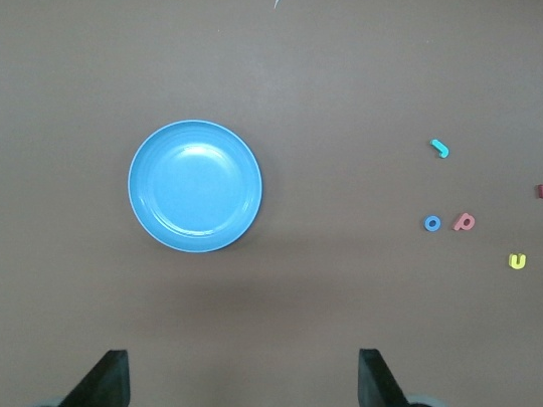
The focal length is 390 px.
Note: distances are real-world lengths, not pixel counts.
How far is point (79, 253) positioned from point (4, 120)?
0.749 feet

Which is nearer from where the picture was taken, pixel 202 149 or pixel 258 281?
pixel 202 149

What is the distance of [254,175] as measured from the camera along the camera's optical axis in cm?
58.5

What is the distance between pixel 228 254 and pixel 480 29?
51.0 centimetres

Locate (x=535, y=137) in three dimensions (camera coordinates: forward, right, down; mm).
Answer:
(607, 412, -104)

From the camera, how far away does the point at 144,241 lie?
61.2 centimetres

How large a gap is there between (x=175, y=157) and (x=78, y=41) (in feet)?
0.708

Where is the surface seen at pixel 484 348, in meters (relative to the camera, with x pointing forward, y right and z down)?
(0.658, 0.363, 0.248)

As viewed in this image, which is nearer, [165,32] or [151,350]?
[165,32]

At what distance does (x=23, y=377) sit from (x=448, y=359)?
2.359 feet

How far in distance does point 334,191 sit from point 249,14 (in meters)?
0.290

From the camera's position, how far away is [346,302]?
0.637 meters

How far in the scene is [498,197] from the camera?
620 millimetres

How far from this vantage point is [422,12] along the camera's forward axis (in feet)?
1.887

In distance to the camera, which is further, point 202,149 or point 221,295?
point 221,295

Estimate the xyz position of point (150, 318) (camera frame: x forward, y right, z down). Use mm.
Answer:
(631, -198, 187)

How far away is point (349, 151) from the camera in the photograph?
0.602 metres

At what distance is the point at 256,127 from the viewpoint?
59.2 cm

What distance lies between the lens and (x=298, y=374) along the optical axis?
65.3 cm

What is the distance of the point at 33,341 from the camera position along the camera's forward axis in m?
0.630

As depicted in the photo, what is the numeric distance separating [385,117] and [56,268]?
22.35 inches
